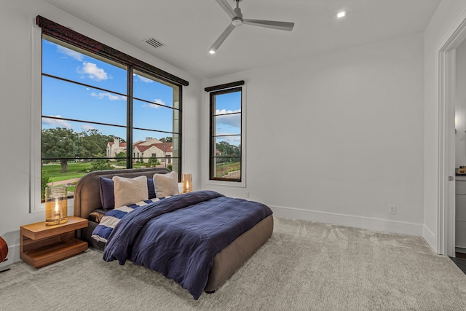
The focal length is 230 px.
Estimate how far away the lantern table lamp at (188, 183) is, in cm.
428.9
